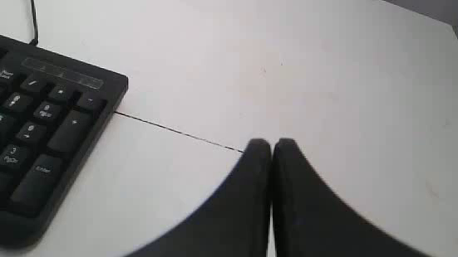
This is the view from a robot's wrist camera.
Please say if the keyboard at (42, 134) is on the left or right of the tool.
left

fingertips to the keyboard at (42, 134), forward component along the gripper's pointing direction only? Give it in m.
0.130

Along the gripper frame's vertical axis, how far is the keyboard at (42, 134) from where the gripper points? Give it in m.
0.052 down

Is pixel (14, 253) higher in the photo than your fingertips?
no

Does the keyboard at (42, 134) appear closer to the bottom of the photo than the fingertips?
no

